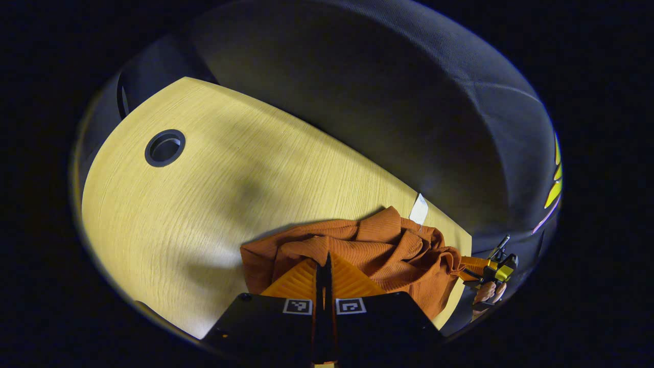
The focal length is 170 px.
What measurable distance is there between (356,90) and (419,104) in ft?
0.21

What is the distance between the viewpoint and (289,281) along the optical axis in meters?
0.09

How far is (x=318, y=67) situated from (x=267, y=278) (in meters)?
0.24

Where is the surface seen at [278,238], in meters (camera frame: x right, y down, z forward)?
(-0.048, 0.060, 0.156)

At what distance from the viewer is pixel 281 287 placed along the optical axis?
0.08 m

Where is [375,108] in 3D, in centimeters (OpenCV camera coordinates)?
(5.3, -9.5, 14.7)

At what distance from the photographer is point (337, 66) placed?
0.11 m

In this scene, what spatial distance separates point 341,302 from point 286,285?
41 millimetres

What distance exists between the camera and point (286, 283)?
8.9cm

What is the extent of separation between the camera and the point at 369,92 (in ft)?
0.42

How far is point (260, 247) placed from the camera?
0.480ft

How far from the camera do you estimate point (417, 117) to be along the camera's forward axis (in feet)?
0.44

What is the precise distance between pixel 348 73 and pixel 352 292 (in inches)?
7.59

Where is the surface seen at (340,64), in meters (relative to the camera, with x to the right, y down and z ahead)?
(0.014, -0.123, 0.104)

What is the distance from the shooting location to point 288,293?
0.08 m

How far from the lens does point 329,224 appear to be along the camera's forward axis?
186mm

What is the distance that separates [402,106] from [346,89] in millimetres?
59
